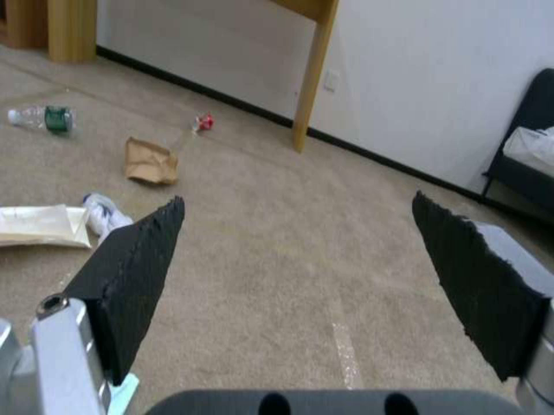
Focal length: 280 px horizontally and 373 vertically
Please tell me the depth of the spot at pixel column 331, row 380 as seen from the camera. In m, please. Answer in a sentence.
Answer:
The z-distance from the camera to the spot at pixel column 331, row 380 is 0.53 m.
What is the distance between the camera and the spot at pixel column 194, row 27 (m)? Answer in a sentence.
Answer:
The photo places the spot at pixel column 194, row 27 at a depth of 1.88 m.
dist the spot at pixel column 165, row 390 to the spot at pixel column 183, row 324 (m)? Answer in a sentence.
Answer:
The distance of the spot at pixel column 165, row 390 from the spot at pixel column 183, row 324 is about 0.11 m.
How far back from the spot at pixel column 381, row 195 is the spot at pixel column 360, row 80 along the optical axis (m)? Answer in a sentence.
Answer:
In this image, the spot at pixel column 360, row 80 is behind the spot at pixel column 381, row 195 by roughly 0.45 m.
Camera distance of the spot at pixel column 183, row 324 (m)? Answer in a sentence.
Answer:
Judging by eye, the spot at pixel column 183, row 324 is 0.52 m from the camera.
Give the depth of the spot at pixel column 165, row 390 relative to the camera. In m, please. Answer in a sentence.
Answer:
The spot at pixel column 165, row 390 appears at a camera distance of 0.42 m.
